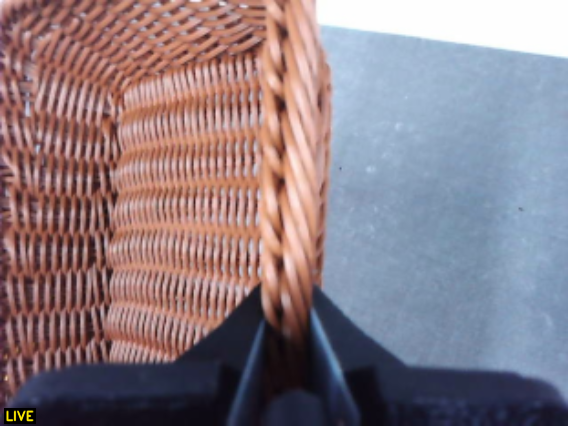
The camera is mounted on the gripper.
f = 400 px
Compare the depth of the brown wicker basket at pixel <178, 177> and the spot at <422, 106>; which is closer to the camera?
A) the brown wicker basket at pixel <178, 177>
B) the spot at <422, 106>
A
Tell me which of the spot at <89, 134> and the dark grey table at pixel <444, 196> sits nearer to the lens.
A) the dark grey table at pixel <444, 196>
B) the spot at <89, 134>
B
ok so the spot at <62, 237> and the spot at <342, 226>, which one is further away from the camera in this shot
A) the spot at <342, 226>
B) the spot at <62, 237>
A
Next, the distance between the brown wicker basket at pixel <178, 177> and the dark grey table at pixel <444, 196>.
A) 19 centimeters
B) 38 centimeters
B
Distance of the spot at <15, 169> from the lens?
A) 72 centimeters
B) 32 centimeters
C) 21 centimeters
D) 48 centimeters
C
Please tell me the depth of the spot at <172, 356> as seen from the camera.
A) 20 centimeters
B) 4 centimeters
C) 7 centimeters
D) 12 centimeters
A
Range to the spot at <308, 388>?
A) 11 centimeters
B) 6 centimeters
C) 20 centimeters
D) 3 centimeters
A
